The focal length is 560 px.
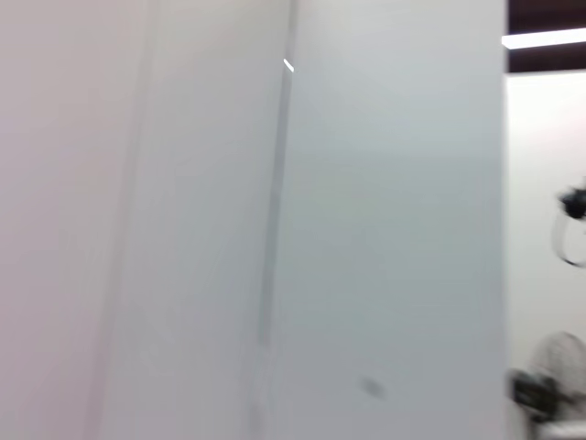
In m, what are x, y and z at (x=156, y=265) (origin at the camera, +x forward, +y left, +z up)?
(0.726, 0.170, -0.056)

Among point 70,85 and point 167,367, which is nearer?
point 70,85

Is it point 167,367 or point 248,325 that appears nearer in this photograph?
point 167,367

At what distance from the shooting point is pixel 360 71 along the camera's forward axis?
0.99 meters

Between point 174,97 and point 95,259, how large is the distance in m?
0.25

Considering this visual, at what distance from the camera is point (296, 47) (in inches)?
40.79

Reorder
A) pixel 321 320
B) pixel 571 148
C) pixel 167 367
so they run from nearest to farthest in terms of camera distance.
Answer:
pixel 167 367 < pixel 321 320 < pixel 571 148

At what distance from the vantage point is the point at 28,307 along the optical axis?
1.750 ft

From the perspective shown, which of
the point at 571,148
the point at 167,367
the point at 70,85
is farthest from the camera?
the point at 571,148

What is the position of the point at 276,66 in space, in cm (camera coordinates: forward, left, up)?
(101.6, 2.0, 28.3)

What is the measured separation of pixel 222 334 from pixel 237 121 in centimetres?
34.4

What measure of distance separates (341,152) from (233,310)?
12.90 inches

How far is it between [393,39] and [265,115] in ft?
0.84

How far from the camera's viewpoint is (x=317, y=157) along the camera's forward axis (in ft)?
3.22

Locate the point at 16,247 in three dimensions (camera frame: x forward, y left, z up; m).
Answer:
(0.518, 0.249, -0.023)

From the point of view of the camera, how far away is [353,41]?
100.1cm

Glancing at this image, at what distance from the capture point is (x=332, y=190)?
0.96m

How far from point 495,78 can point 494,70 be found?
15 millimetres

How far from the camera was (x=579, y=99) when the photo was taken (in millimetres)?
2174

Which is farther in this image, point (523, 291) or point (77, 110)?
point (523, 291)

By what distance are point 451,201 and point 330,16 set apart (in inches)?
16.18

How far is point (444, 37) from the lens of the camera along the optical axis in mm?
952

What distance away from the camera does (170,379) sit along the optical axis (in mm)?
766
